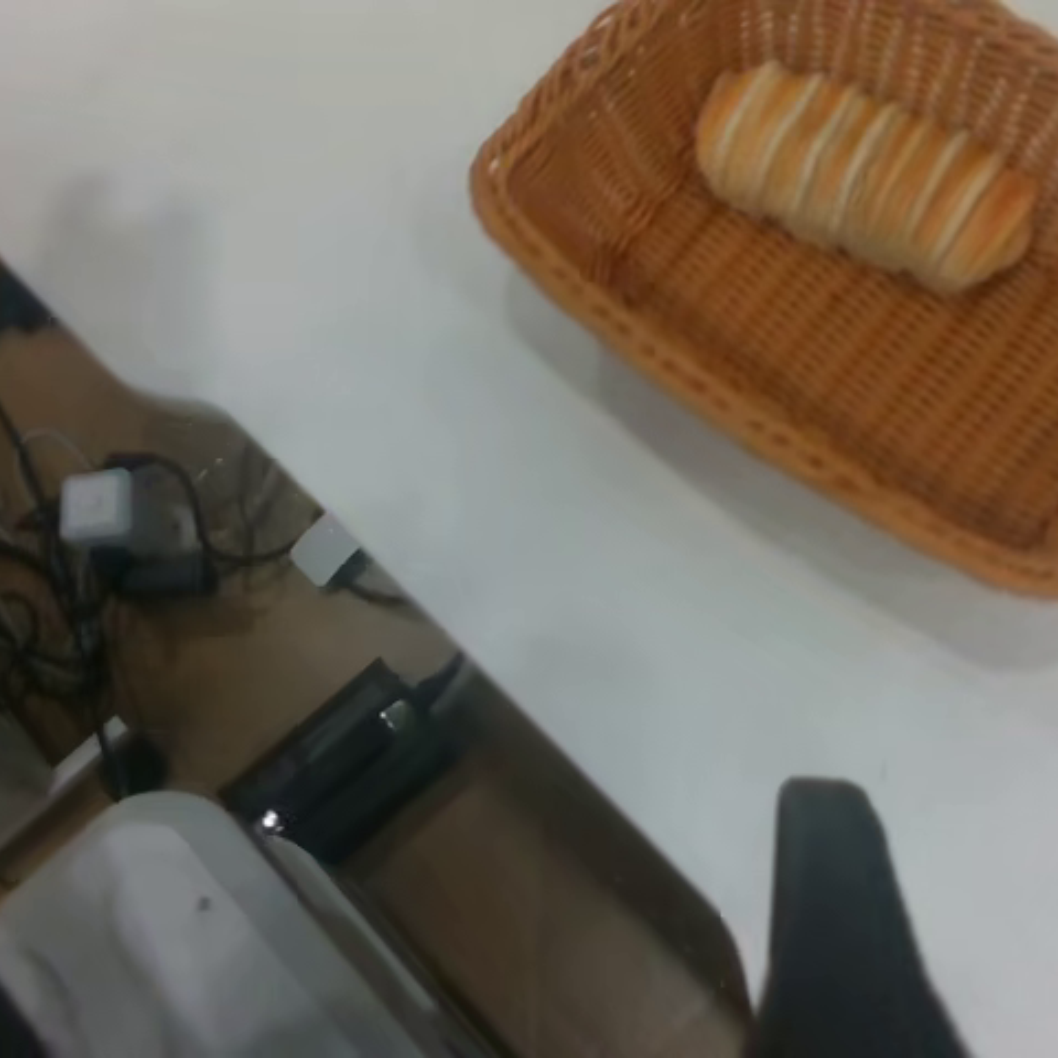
> What's the bread's width?
2.5 inches
> The bread length?
5.7 inches
> Which one is closer up, the bread or the power adapter?
the bread
